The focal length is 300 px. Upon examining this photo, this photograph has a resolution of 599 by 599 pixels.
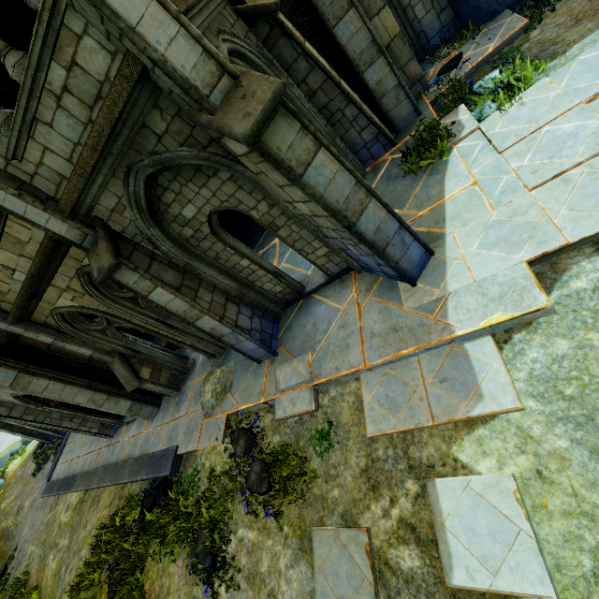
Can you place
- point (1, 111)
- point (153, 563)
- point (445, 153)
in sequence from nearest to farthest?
point (1, 111), point (445, 153), point (153, 563)

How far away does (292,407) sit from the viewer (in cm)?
610

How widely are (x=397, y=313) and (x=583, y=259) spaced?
2514mm

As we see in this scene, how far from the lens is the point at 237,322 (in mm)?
6707

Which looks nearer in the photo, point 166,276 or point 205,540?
point 166,276

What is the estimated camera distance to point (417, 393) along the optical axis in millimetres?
4516

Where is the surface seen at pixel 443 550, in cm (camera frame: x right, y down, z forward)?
(165, 288, 343)

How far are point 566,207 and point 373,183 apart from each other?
13.9 feet

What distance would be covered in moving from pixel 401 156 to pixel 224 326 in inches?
220

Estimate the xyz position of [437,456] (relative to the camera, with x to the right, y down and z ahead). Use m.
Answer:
(1.85, 2.10, 4.02)

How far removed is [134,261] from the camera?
5504mm

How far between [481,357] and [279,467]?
4079 mm

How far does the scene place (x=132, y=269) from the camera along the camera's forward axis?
17.7 ft

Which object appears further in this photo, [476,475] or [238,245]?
[238,245]

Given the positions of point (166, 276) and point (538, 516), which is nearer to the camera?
point (538, 516)

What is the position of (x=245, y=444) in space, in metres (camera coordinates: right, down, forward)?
(-1.18, 3.16, 6.55)

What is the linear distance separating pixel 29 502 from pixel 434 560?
24239 millimetres

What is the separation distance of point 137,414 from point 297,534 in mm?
7886

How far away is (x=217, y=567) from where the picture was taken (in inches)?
234

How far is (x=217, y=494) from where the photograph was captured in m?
6.70

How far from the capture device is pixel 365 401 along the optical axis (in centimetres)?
508

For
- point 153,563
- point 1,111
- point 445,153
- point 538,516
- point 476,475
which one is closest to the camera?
point 538,516

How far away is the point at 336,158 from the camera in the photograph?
4117 mm
